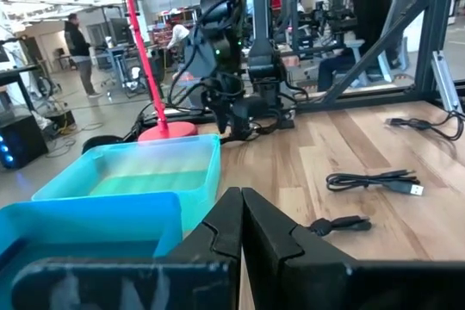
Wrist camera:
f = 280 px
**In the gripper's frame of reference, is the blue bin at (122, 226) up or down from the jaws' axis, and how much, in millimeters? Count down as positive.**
150

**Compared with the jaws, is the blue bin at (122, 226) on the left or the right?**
left

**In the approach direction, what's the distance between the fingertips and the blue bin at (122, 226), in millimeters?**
209

